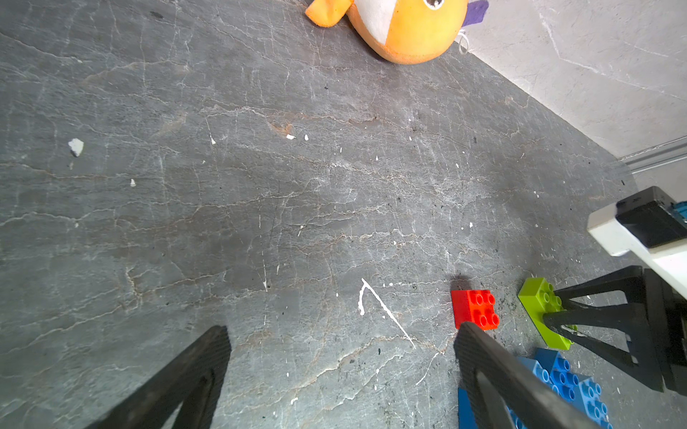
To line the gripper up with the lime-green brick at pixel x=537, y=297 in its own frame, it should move 8.2 in to the right and 4.3 in down.
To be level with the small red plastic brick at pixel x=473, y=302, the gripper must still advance 3.7 in.
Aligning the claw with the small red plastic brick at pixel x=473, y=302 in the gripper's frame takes 4.7 in to the right and 3.3 in down.
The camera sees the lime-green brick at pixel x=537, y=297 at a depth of 10.1 in.
